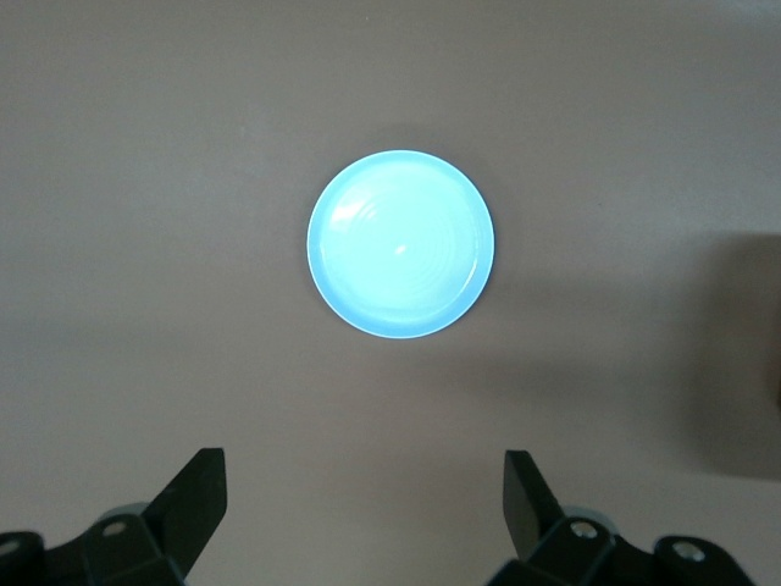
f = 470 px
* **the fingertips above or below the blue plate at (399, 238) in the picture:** below
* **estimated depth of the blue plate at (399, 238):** 481 mm
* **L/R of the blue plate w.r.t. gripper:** right
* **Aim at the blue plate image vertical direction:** up
